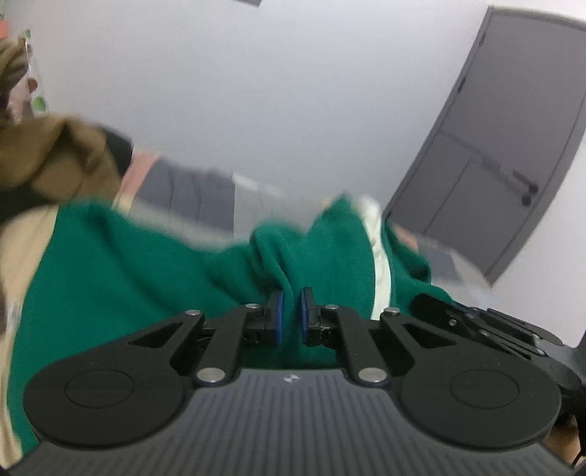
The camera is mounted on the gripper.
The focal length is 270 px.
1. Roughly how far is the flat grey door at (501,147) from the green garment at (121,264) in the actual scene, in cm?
165.1cm.
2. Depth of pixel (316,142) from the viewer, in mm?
1531mm.
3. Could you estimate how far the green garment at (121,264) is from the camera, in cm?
21.9cm.
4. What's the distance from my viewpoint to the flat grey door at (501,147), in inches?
44.0in.
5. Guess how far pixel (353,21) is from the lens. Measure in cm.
112.7cm.
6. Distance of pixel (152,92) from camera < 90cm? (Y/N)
N.
